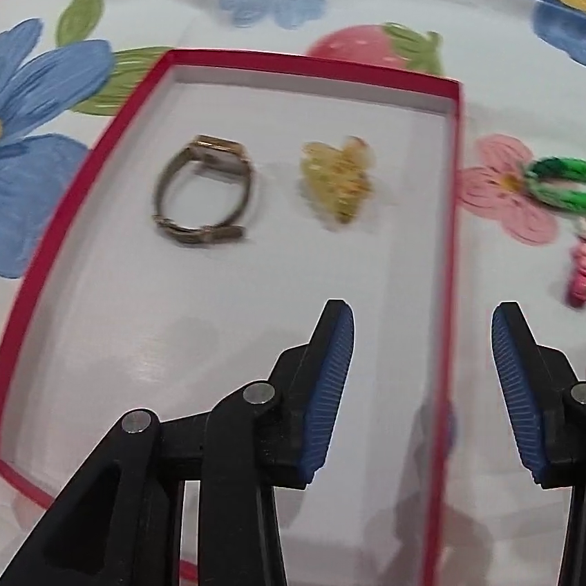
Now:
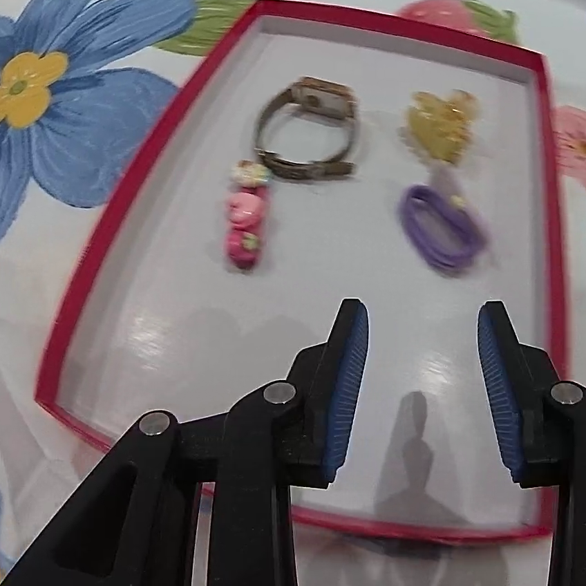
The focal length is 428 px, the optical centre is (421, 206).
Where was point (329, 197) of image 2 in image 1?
[221, 262]
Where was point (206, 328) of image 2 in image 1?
[111, 394]
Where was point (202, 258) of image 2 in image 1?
[108, 328]
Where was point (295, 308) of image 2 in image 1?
[185, 377]
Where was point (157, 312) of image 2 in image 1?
[72, 377]
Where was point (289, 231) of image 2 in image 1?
[182, 299]
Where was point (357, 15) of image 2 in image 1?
[264, 58]
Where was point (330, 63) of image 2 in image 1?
[237, 112]
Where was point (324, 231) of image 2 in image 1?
[214, 298]
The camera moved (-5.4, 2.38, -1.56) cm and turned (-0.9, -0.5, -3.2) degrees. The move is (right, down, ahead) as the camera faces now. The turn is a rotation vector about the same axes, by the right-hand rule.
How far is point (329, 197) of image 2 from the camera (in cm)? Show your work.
Same point in image 1: (221, 262)
Lens distortion: too large to triangulate
Estimated depth ≈ 21.5 cm
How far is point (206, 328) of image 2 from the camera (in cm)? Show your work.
Same point in image 1: (111, 394)
Lens distortion: too large to triangulate
Estimated depth ≈ 16.3 cm
